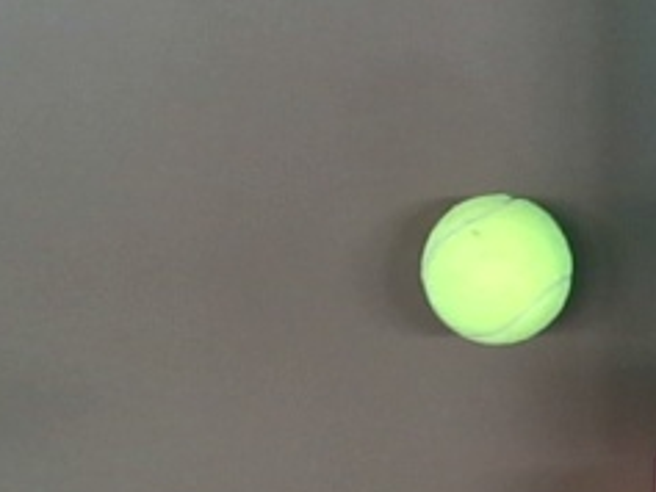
To centre the ball in the photo, should the camera be panned left or right?
right
Sliding the camera sideways to centre the ball, which way should it move, right or left?
right
